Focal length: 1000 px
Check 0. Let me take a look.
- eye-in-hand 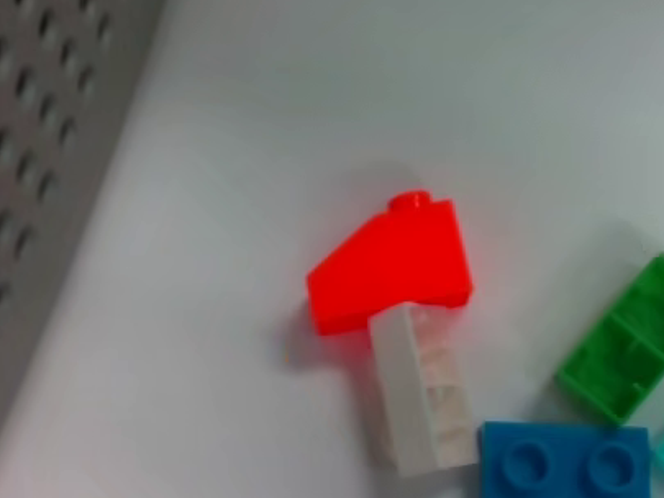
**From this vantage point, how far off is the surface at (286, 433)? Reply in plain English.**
19.8 centimetres from the camera.

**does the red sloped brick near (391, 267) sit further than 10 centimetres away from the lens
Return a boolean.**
True

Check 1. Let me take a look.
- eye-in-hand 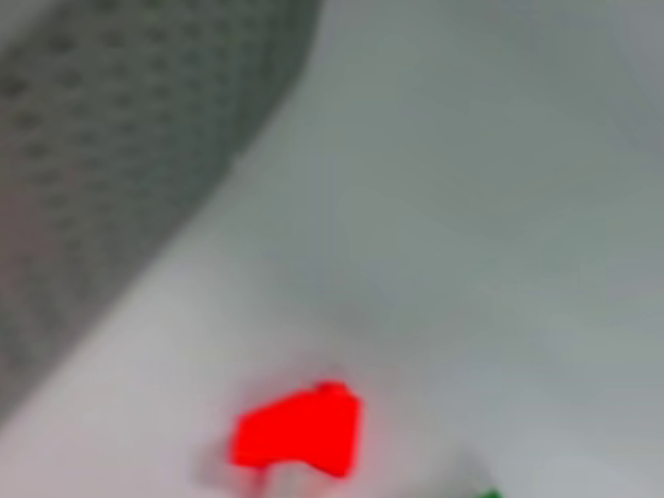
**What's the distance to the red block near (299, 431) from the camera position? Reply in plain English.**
The red block near (299, 431) sits about 25.4 centimetres away.

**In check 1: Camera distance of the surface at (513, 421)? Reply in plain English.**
Roughly 27.4 centimetres from the viewpoint.

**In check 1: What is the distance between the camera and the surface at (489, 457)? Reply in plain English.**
It's roughly 27.0 centimetres from the lens.

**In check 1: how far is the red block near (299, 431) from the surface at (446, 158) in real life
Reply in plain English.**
Looks like 9.9 centimetres.

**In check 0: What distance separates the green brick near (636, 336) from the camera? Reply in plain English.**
Looks like 18.6 centimetres.

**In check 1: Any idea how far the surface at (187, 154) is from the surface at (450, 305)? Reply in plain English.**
Around 9.1 centimetres, point to point.

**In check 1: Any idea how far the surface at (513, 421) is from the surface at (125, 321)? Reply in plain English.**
Roughly 10.9 centimetres.

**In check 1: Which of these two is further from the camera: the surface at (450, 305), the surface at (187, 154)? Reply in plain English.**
the surface at (450, 305)

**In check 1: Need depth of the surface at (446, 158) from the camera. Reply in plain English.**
Approximately 30.3 centimetres.

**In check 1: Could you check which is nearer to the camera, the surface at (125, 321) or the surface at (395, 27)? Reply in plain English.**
The surface at (125, 321).

